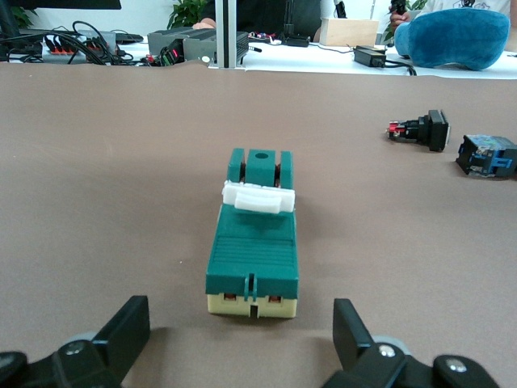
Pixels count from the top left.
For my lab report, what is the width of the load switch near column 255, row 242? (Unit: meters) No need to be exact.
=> approximately 0.04 m
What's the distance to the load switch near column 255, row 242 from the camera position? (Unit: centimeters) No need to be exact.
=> approximately 16 cm
